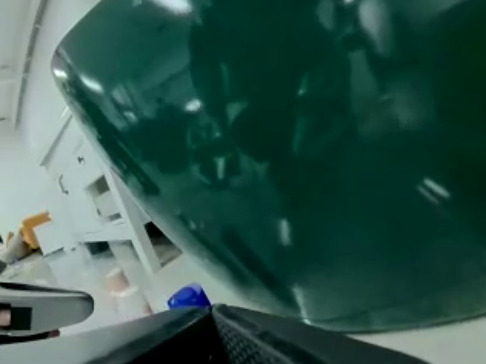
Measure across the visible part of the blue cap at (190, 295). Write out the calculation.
Real size: about 4.5 cm
Opposite edges: (169, 297), (206, 295)
Size in the image = sqrt((206 - 169)^2 + (297 - 295)^2) = 37 px
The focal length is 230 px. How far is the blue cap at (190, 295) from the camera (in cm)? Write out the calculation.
Distance = focal length * real size / size in the image = 230 * 4.5 / 37 = 28.0 cm
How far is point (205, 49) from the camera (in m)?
0.21
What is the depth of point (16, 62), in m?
2.54
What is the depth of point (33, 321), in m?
0.14
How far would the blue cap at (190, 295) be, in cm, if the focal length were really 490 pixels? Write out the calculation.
Distance = focal length * real size / size in the image = 490 * 4.5 / 37 = 59.6 cm
